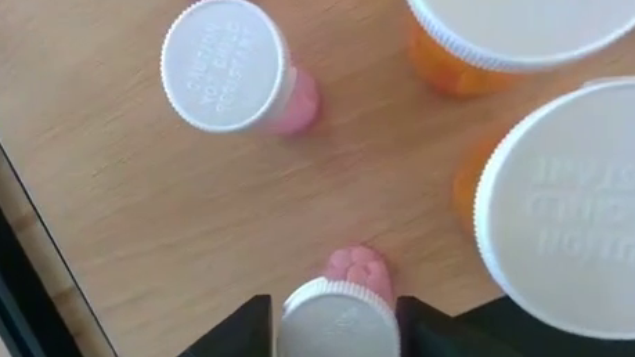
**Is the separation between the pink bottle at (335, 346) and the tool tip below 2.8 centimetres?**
Yes

